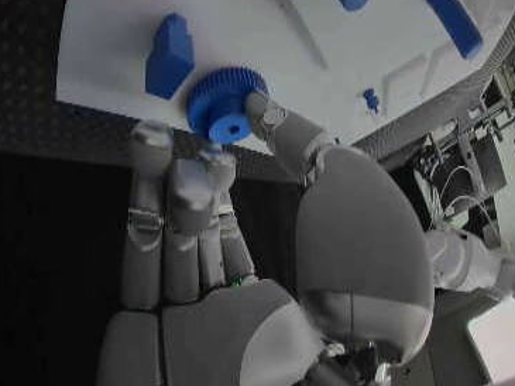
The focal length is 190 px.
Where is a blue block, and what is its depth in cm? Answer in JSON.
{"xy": [171, 61], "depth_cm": 6.1}
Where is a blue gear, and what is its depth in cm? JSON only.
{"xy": [215, 109], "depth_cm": 11.3}
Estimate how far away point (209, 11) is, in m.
0.074
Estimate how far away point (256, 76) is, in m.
0.115
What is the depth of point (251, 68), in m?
0.115
